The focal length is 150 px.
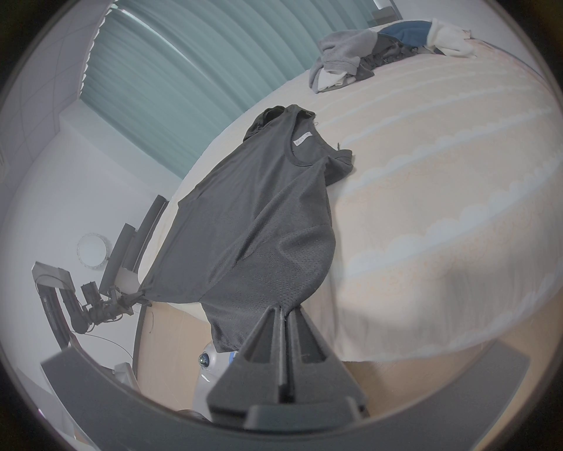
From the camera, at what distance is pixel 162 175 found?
1998 millimetres

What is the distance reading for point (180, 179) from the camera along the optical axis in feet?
7.42

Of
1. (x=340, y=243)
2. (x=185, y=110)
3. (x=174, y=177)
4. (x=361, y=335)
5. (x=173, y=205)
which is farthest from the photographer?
(x=174, y=177)

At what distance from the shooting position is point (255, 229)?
16.1cm

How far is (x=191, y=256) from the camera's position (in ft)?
0.87

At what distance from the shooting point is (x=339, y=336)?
0.09m

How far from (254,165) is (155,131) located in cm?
241.4

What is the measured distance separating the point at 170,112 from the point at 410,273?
94.61 inches

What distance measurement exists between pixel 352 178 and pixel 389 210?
0.05m

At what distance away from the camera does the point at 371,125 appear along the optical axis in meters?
0.16

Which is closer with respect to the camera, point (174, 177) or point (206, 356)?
point (206, 356)

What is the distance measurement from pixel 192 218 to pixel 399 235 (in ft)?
1.35

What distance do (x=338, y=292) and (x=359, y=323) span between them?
0.03 m

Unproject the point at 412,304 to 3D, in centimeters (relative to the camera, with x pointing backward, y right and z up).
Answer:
(-6.9, 8.1, -4.8)

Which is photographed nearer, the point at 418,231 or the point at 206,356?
the point at 418,231

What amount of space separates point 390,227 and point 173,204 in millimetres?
970

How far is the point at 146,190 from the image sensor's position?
1.80 metres

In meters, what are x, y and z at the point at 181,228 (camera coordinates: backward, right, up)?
(-0.384, -0.284, -0.008)

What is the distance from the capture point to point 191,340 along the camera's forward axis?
79.4 centimetres

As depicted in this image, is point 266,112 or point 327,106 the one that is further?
point 266,112

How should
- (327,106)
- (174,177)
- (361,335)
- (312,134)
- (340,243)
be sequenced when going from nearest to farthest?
(361,335), (340,243), (312,134), (327,106), (174,177)

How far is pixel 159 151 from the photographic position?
1.80 metres

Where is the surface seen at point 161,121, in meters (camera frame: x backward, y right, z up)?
(-1.420, -1.570, 1.362)
